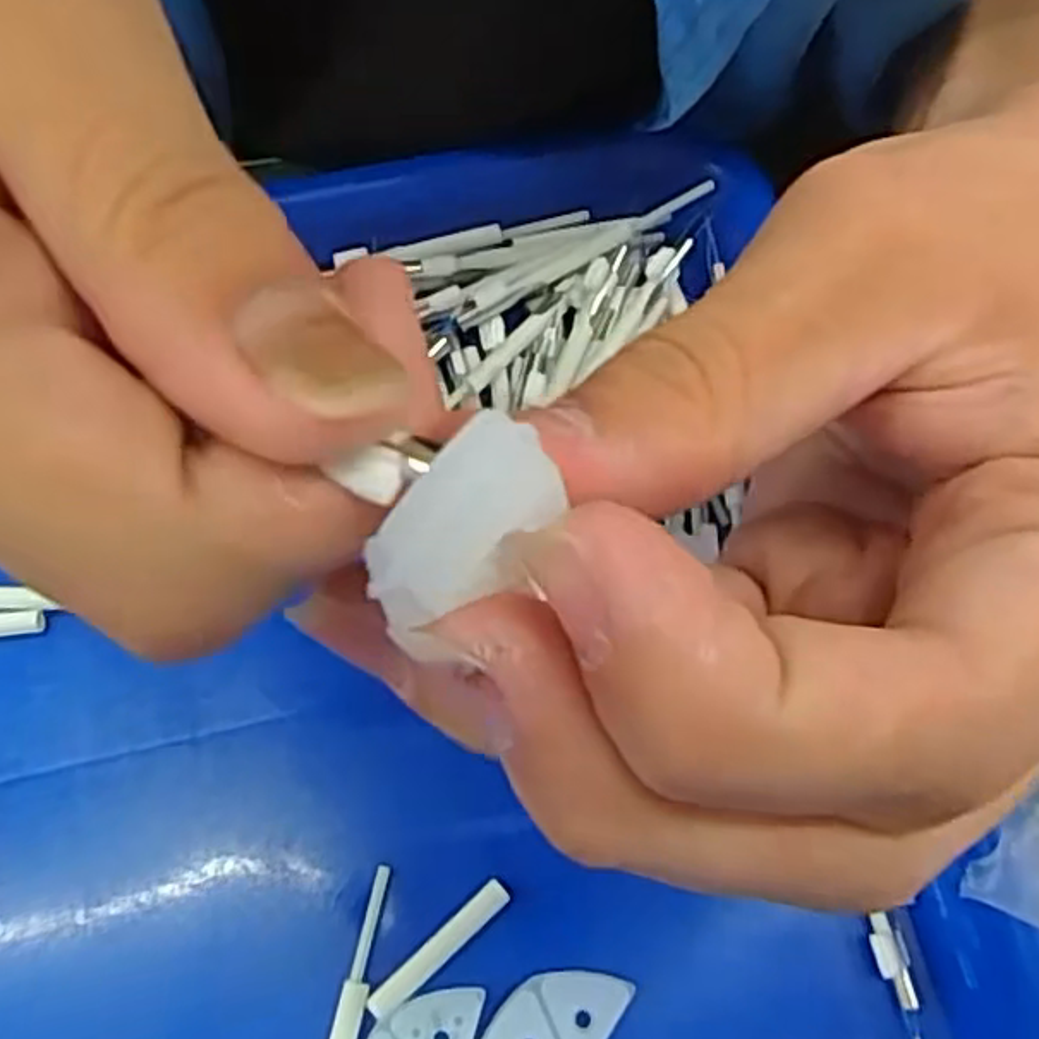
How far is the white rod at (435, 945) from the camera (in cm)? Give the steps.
Endpoints: (371, 1015), (505, 887)
True span ≈ 3.7 cm
Apparent span = sqrt((505 - 371)^2 + (1015 - 887)^2) = 185 px
Focal length ≈ 1030 px
Distance from the camera = focal length * true span / apparent span = 1030 * 3.7 / 185 = 20.6 cm
